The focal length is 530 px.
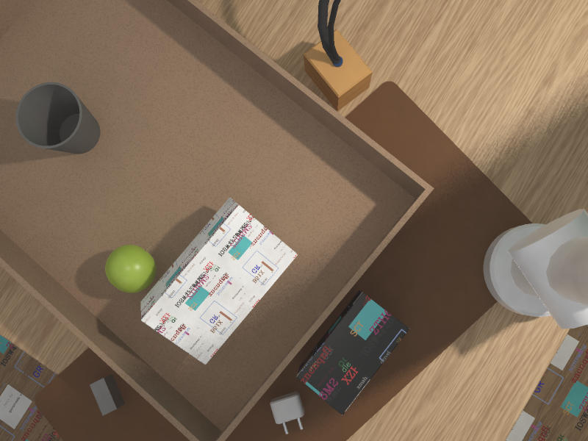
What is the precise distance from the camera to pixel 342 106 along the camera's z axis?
2.310ft

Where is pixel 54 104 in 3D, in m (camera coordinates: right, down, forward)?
(-0.311, -0.150, 0.690)

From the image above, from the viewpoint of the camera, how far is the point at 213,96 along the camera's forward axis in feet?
2.358

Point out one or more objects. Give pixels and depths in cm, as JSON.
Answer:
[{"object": "plug", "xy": [287, 409], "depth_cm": 64.9}, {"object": "block", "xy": [107, 394], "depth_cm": 66.0}, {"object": "box", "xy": [351, 352], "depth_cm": 59.8}, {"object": "cup", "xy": [56, 120], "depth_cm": 71.2}]

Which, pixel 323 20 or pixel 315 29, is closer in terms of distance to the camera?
pixel 323 20

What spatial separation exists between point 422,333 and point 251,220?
0.863 ft

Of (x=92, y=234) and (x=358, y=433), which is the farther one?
(x=92, y=234)

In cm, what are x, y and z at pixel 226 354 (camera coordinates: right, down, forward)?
(-8.7, 17.2, 68.1)

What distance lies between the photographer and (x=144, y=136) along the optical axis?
71.9 centimetres

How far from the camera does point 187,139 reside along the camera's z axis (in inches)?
28.14

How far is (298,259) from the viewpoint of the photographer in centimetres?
68.8

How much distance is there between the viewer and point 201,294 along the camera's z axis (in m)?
0.608

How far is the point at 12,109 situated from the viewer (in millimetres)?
734

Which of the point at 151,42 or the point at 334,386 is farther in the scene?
the point at 151,42

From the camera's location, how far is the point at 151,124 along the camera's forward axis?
72.0 centimetres

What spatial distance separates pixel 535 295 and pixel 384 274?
17.7 centimetres

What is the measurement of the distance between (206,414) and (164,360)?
0.087 m

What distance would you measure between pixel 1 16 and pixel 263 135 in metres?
0.393
